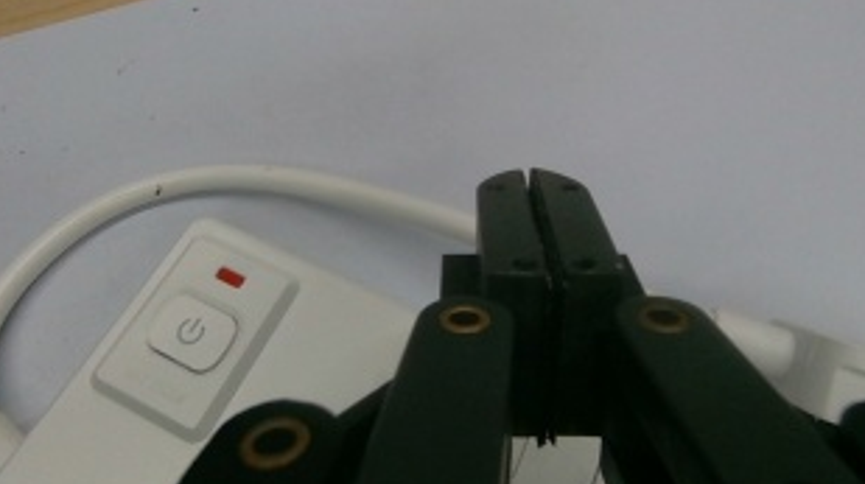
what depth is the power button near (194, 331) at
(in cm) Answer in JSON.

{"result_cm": 13.0}

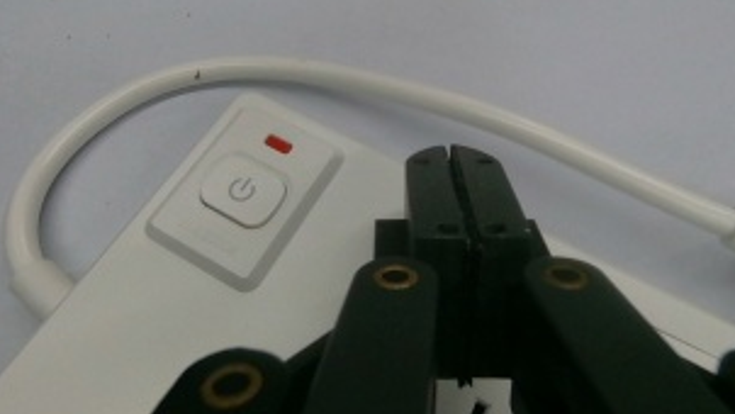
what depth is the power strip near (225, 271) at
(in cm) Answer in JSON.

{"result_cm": 10.9}

